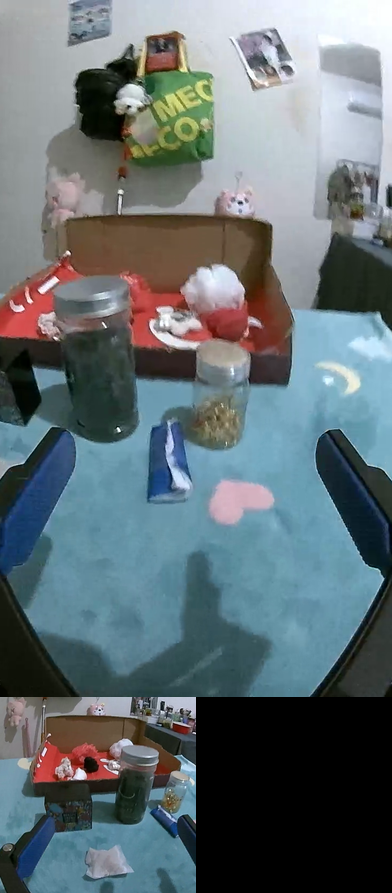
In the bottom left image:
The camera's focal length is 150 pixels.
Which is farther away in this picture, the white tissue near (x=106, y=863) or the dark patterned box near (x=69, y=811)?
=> The dark patterned box.
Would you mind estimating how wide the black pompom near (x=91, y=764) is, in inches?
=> My estimate is 1.6 in.
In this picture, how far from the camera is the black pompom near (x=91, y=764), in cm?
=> Around 38.9 cm.
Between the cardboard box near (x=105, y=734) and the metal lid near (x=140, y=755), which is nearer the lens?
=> That's the metal lid.
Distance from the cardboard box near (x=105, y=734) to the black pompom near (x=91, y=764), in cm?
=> Roughly 18.4 cm.
